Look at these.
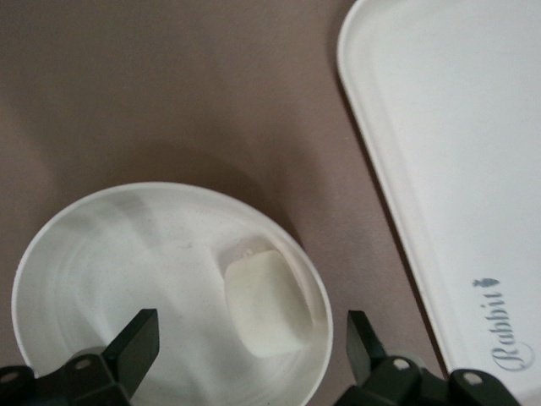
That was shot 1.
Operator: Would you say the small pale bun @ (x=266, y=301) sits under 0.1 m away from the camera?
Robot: No
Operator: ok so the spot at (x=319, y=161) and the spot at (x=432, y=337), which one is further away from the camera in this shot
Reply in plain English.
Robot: That's the spot at (x=432, y=337).
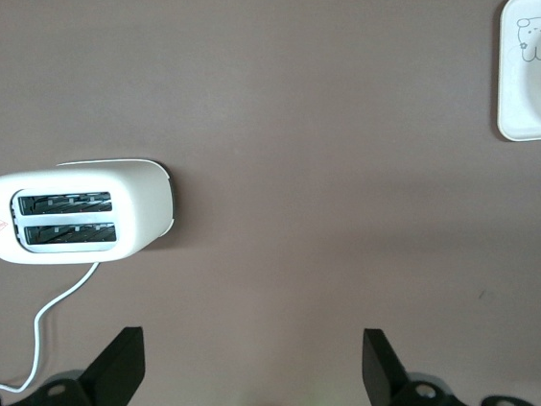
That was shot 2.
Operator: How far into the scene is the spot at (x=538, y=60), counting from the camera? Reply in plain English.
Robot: 0.573 m, roughly.
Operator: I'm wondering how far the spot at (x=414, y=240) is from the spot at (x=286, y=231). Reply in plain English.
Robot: Estimated: 0.221 m.
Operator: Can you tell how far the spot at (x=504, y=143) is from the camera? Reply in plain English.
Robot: The depth is 0.598 m.
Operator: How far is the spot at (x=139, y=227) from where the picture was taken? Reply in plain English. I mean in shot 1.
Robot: Roughly 0.202 m from the viewpoint.
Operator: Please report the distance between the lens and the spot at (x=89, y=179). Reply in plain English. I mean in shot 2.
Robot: The depth is 0.483 m.
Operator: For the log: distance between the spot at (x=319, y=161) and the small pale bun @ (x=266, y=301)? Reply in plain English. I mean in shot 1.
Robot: Close to 0.092 m.
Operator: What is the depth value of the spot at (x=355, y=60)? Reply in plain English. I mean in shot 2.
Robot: Estimated at 0.590 m.
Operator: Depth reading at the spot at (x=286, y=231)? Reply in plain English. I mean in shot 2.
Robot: It's roughly 0.643 m from the lens.
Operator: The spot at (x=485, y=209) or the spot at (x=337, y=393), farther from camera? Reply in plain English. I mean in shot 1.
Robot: That would be the spot at (x=337, y=393).
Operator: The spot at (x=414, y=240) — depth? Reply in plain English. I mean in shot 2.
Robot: The camera is 0.633 m from the spot at (x=414, y=240).
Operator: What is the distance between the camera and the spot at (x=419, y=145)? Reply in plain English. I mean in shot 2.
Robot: Roughly 0.607 m.
